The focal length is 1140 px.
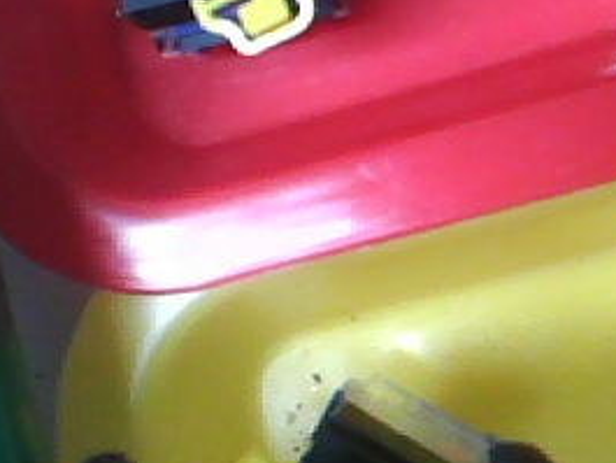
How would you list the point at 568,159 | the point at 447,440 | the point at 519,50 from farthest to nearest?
1. the point at 519,50
2. the point at 568,159
3. the point at 447,440

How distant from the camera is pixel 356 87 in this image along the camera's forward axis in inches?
7.57

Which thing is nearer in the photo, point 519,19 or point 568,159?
point 568,159

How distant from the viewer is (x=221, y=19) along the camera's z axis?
0.522 feet

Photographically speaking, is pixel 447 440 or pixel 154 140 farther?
pixel 154 140

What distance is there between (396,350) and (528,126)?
0.05 meters

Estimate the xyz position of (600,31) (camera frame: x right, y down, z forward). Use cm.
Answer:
(4.7, -3.2, 18.5)

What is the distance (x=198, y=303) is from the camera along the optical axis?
169mm

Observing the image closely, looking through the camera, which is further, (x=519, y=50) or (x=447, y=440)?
(x=519, y=50)

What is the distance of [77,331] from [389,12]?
0.07 metres

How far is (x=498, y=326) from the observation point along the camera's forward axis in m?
0.19

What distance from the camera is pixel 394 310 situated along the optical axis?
0.19 metres

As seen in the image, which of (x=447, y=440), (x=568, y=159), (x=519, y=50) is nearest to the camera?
(x=447, y=440)

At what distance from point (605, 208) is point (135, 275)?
72 millimetres

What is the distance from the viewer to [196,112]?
7.72 inches

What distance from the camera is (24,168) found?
170 millimetres

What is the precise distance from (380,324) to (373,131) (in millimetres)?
38

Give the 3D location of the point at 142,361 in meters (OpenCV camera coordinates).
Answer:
(-0.025, 0.020, 0.172)

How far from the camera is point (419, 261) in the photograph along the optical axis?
0.584ft

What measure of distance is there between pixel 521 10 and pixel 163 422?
0.09 m

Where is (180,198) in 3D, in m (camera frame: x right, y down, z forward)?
(-0.019, -0.005, 0.168)

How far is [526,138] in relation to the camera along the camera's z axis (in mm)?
159

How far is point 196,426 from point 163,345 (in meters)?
0.02
